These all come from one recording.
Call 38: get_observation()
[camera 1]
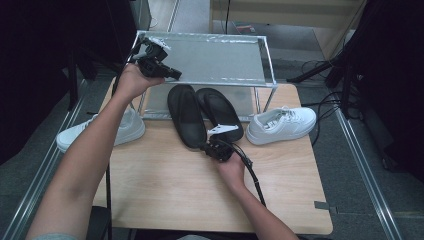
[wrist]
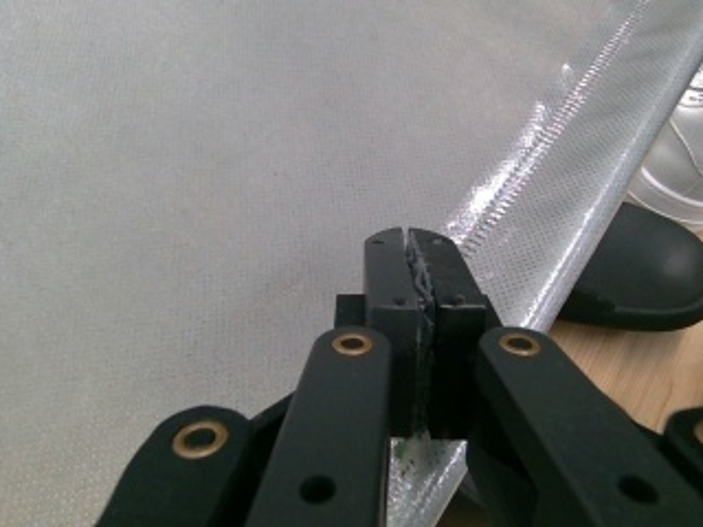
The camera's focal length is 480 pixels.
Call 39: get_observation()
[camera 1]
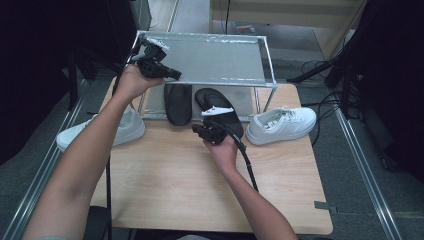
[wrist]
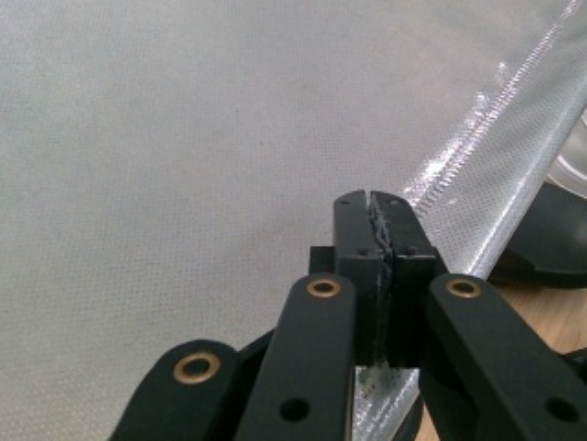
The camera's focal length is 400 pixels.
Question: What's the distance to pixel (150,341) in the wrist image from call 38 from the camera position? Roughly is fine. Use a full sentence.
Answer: The depth of pixel (150,341) in the wrist image from call 38 is 14 centimetres.

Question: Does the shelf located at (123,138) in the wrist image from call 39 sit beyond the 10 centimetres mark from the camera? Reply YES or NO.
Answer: YES

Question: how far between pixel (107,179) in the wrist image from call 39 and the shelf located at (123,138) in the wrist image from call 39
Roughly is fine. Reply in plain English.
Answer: Straight-line distance, pixel (107,179) in the wrist image from call 39 to the shelf located at (123,138) in the wrist image from call 39: 2 centimetres.

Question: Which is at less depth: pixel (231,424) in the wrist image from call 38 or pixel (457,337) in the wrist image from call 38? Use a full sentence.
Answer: Looking at pixel (231,424) in the wrist image from call 38 and pixel (457,337) in the wrist image from call 38, what sits nearer the lens is pixel (231,424) in the wrist image from call 38.

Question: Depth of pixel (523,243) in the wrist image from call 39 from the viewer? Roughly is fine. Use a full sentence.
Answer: In camera coordinates, pixel (523,243) in the wrist image from call 39 has a depth of 28 centimetres.

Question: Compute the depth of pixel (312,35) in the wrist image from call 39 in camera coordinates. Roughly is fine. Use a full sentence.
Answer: From the lens, pixel (312,35) in the wrist image from call 39 is about 20 centimetres away.

